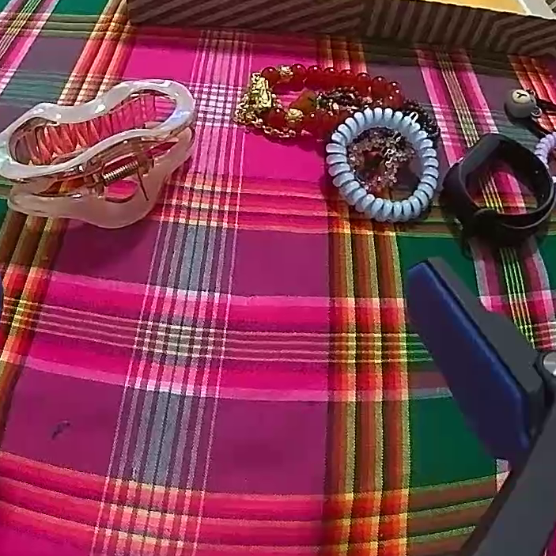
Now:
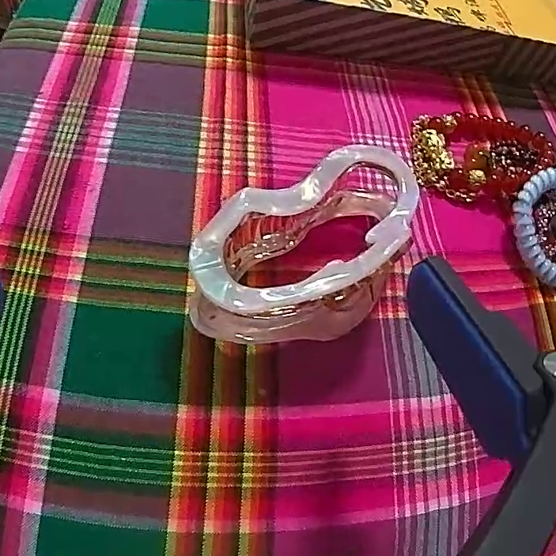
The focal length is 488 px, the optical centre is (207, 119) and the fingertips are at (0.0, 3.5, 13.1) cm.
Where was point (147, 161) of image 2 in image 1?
[23, 103]
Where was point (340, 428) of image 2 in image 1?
[96, 297]
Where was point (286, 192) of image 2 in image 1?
[76, 108]
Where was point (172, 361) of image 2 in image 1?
out of view
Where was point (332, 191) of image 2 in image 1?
[115, 110]
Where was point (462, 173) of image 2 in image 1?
[279, 112]
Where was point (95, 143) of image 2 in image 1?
out of view
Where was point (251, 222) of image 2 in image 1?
[40, 126]
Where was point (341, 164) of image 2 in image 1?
[126, 91]
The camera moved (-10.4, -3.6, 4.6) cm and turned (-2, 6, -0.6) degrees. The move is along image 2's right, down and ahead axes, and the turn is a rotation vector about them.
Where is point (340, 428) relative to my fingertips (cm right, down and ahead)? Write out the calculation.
In image 1: (96, 297)
Lens distortion: too large to triangulate
Estimated depth ≈ 12.8 cm
Right of the camera ≈ 4.2 cm
Down from the camera ≈ 9.8 cm
Offset = (right, down, depth) - fingertips = (4.2, 9.8, 12.8) - (0.0, 3.5, 13.1) = (4.2, 6.3, -0.3) cm
Would the fingertips close on that exact spot? no
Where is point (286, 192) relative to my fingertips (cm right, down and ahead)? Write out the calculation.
In image 1: (76, 108)
Lens distortion: small
Corrected for the turn = (76, 108) rotated by (2, -6, 0.6) degrees = (19, 89)
Shift in x = 19 - 286 = -267 px
Pixels from centre = 19 - 207 = -188 px
Depth = (focal length × move right - pixels from centre × move ahead) / shift = (488 × (-10.4) - (-188) × 4.6) / (-267) = (-5075.2 - (-864.8)) / (-267) = -4210.4 / (-267) = 15.8 cm
Right of the camera = (x - centre x) × depth / focal length = (286 - 207) × 15.8 / 488 = 2.6 cm
Down from the camera = (y - centre y) × depth / focal length = (192 - 119) × 15.8 / 488 = 2.4 cm
Offset = (right, down, depth) - fingertips = (2.6, 2.4, 15.8) - (0.0, 3.5, 13.1) = (2.6, -1.1, 2.7) cm
Would the fingertips close on that exact spot? no
